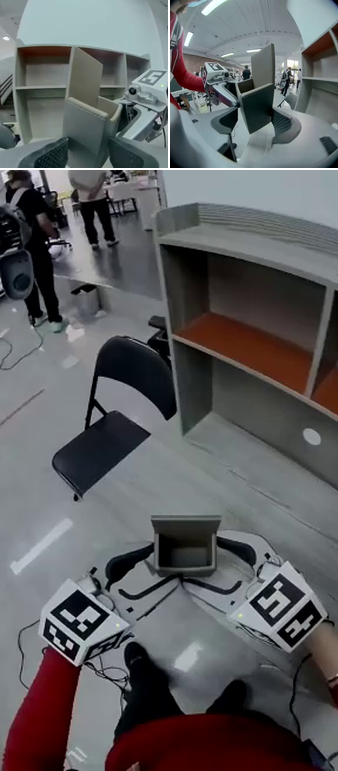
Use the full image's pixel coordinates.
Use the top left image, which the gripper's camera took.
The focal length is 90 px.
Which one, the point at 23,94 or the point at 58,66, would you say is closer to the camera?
the point at 23,94

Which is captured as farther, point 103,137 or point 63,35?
point 63,35

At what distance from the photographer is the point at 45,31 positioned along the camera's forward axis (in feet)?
1.709

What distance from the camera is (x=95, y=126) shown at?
72mm

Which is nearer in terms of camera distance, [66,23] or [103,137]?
[103,137]

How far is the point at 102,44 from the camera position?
1.979 ft

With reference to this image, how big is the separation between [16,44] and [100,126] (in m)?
0.521

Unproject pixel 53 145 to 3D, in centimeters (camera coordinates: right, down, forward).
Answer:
(-2.9, 5.4, 6.3)

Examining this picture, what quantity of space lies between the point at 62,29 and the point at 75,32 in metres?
0.087

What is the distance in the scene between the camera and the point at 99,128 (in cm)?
7.0

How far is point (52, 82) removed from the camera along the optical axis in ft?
1.668

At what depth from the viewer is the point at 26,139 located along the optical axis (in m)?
0.369

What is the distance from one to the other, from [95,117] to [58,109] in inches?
18.82

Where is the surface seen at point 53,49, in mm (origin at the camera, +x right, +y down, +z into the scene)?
(-164, -189, 442)

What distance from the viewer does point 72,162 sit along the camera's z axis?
8.7 centimetres

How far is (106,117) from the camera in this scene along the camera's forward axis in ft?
0.226

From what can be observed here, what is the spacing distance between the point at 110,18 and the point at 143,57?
431 mm
